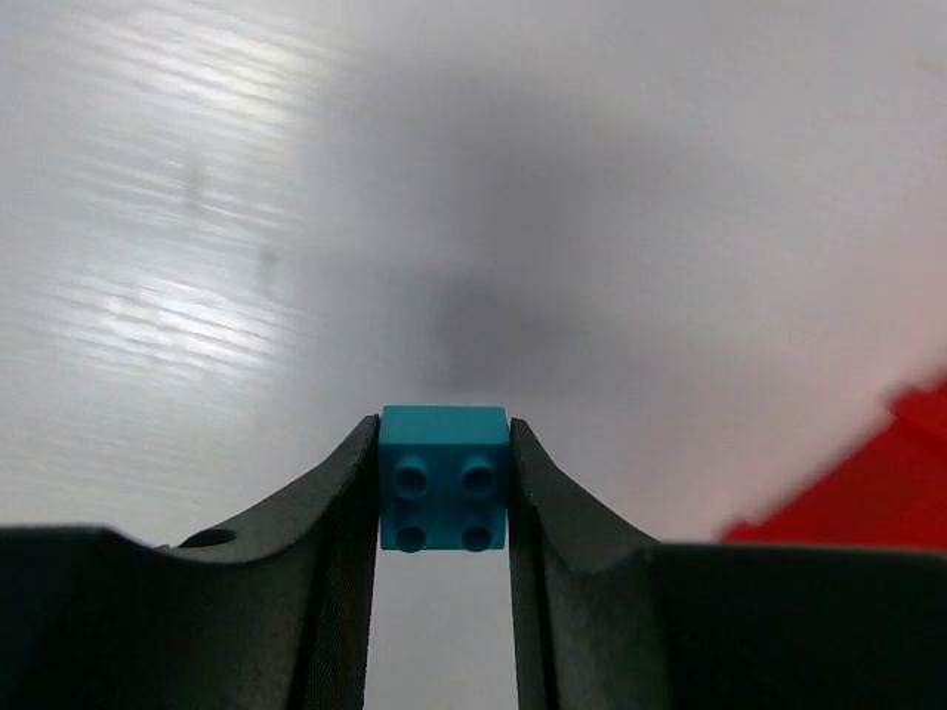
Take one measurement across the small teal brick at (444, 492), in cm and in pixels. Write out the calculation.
Actual size ≈ 3.4 cm
Endpoints: (444, 406), (444, 549)
Size in the image = 549 − 406 = 143 px
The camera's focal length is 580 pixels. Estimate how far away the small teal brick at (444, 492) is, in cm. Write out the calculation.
Depth = focal length × actual size / size in the image = 580 × 3.4 / 143 = 13.8 cm
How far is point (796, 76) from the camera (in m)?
0.179
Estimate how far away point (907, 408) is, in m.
0.233
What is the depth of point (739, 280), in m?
0.202
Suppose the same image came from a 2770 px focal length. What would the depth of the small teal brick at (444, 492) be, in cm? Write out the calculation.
Depth = focal length × actual size / size in the image = 2770 × 3.4 / 143 = 65.9 cm
